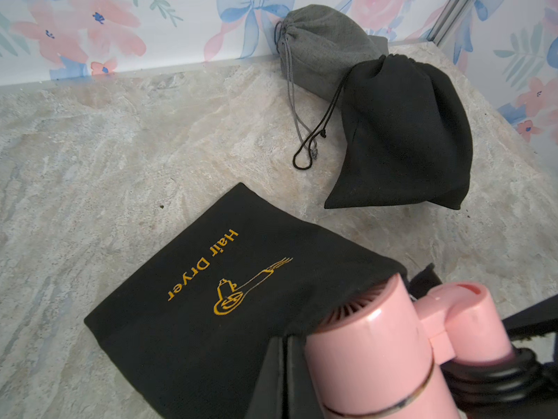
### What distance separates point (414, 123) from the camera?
26.6 centimetres

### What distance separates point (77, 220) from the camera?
27.1 centimetres

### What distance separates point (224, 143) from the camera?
34.9 centimetres

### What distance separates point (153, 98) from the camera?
36.4 centimetres

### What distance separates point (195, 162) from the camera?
32.7 centimetres

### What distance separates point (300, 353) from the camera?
8.1 centimetres

